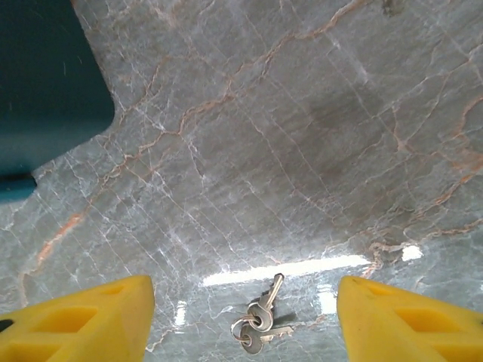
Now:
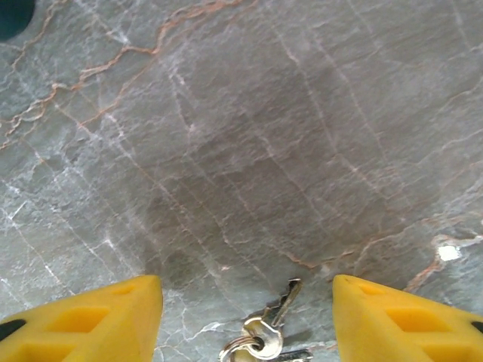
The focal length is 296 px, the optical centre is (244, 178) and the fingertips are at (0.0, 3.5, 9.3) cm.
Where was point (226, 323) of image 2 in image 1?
[236, 306]
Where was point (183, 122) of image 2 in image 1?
[198, 174]
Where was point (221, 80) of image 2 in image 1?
[218, 147]
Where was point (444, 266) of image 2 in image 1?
[382, 265]
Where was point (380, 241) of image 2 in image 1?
[333, 248]
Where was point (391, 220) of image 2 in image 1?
[338, 233]
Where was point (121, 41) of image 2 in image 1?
[160, 128]
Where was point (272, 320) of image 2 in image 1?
[265, 304]
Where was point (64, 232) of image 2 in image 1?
[134, 244]
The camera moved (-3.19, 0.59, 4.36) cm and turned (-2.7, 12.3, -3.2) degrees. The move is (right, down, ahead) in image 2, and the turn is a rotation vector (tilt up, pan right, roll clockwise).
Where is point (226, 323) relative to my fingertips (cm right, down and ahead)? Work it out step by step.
Same point in image 1: (236, 306)
Lens distortion: small
With the camera's turn undone = (236, 306) rotated by (2.7, -12.3, 3.2) degrees = (165, 291)
Disparity in x = 165 - 226 = -61 px
Pixels from centre = 165 - 244 = -79 px
Depth = (focal length * move right - pixels from centre * move ahead) / disparity = (296 * (-3.19) - (-79) * 4.36) / (-61) = (-944.24 - (-344.44)) / (-61) = -599.8 / (-61) = 9.8 cm
Right of the camera = (x - centre x) * depth / focal length = (226 - 244) * 9.8 / 296 = -0.6 cm
Down from the camera = (y - centre y) * depth / focal length = (323 - 178) * 9.8 / 296 = 4.8 cm
From the fingertips = (right, down, depth) - fingertips = (-0.6, 4.8, 9.8) - (0.0, 3.5, 9.3) = (-0.6, 1.3, 0.5) cm
Between the fingers? maybe
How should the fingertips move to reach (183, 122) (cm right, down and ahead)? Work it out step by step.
Same point in image 1: (198, 174)
Lens distortion: small
With the camera's turn undone = (198, 174) rotated by (2.7, -12.3, 3.2) degrees = (130, 155)
Disparity in x = 130 - 183 = -53 px
Pixels from centre = 130 - 244 = -114 px
Depth = (focal length * move right - pixels from centre * move ahead) / disparity = (296 * (-3.19) - (-114) * 4.36) / (-53) = (-944.24 - (-497.04)) / (-53) = -447.2 / (-53) = 8.4 cm
Right of the camera = (x - centre x) * depth / focal length = (183 - 244) * 8.4 / 296 = -1.7 cm
Down from the camera = (y - centre y) * depth / focal length = (122 - 178) * 8.4 / 296 = -1.6 cm
From the fingertips = (right, down, depth) - fingertips = (-1.7, -1.6, 8.4) - (0.0, 3.5, 9.3) = (-1.7, -5.1, -0.9) cm
Between the fingers? no
